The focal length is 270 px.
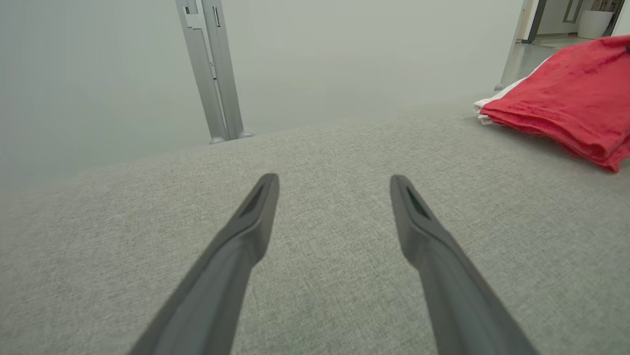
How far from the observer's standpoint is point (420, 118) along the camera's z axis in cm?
35.7

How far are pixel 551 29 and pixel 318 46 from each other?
4.485 meters

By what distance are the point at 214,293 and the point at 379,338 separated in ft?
0.312

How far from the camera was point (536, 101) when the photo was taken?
274mm

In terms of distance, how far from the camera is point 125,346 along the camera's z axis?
0.127 m

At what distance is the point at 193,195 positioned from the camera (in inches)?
8.78

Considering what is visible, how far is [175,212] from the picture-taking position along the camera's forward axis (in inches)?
8.09

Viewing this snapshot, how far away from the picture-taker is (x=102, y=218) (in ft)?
0.668

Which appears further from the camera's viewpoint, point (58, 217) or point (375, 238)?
point (58, 217)

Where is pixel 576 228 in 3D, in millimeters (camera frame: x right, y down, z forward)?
(181, 36, 174)

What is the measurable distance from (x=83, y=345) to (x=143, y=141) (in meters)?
0.537

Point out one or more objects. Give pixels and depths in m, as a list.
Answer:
- grey metal post (203, 63): 0.548 m
- garment (585, 105): 0.243 m

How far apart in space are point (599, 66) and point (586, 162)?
11.4 cm

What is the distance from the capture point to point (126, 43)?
48.0 centimetres

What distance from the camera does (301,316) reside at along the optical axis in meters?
0.135

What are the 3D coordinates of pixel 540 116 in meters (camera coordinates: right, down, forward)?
(0.230, -0.062, 0.259)

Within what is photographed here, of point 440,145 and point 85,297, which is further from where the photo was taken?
point 440,145

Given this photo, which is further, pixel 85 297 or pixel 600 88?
pixel 600 88
